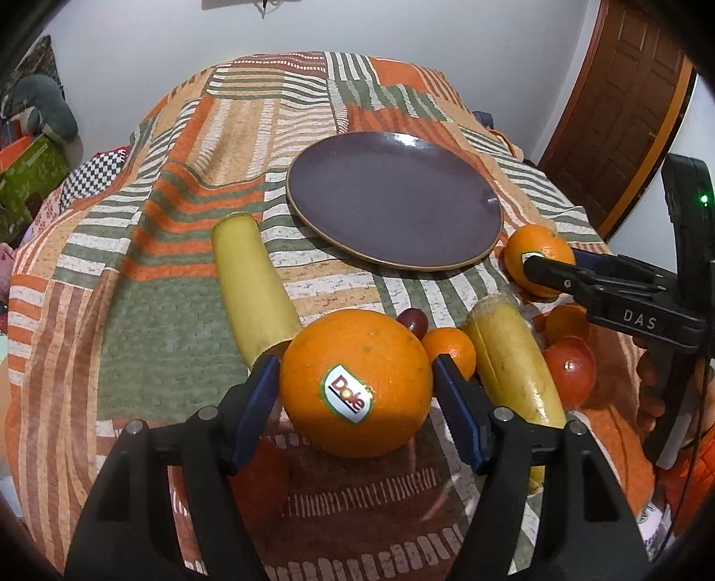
Q: Taking depth into account, what's the distance between the surface at <375, 406> and the surface at <207, 111>? (in inches) Just the number.
A: 14.9
Q: Compute the depth of the surface at <164, 384> in camera coordinates. (in inches) Just the number.
A: 4.6
Q: closer one? the surface at <519, 95> / the surface at <375, 406>
A: surface at <375, 406>
Q: depth of the surface at <207, 111>
(in inches) Just the number.
A: 10.2
Q: Say which is more distant from the camera: the surface at <232, 157> or the surface at <300, 474>.
A: surface at <232, 157>
Q: How far is the surface at <519, 95> away from the surface at <530, 384>? (in inches) Just the number.
A: 79.4
Q: What's the depth of the surface at <530, 384> in this frame? (in inches) Just the number.
A: 4.1
Q: Please give distance of the surface at <300, 474> from the surface at <232, 157>. (in inches) Just the number.
A: 11.7
